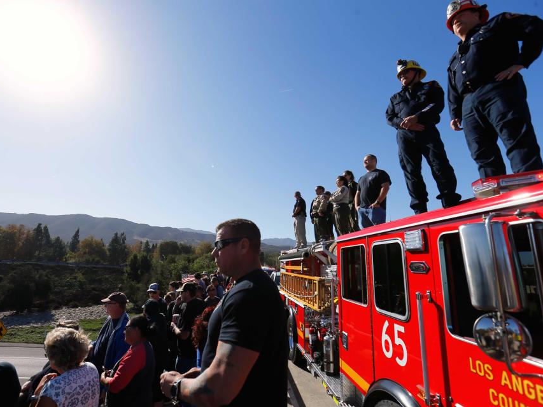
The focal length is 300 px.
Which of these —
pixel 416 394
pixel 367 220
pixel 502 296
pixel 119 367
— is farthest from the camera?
pixel 367 220

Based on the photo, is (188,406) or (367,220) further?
(367,220)

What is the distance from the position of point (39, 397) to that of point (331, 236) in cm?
847

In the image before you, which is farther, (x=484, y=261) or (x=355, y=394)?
(x=355, y=394)

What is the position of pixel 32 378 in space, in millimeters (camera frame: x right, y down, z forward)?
(-2376, 1735, 2895)

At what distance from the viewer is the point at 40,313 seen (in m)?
51.2

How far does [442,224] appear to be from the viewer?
2.58 meters

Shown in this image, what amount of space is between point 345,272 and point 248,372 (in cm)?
319

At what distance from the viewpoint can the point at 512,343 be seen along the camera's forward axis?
154cm

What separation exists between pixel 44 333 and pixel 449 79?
114ft

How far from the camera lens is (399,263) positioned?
10.4 ft

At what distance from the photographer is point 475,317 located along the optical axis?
7.86 ft

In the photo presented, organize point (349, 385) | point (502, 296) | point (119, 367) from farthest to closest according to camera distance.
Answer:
1. point (349, 385)
2. point (119, 367)
3. point (502, 296)

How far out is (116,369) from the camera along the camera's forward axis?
3338 millimetres

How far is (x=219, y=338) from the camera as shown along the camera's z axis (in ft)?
4.98

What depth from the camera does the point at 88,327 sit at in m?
27.9

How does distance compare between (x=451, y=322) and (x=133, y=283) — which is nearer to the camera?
(x=451, y=322)

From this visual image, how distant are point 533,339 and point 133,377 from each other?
3577 mm

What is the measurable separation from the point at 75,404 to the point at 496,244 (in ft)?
10.6

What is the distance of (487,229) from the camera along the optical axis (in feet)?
5.26

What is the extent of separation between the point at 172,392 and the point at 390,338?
2274 millimetres

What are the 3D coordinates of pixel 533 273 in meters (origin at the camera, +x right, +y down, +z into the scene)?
(1.82, 0.49, 2.20)

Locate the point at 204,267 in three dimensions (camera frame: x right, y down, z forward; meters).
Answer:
(-12.85, 12.15, 56.74)
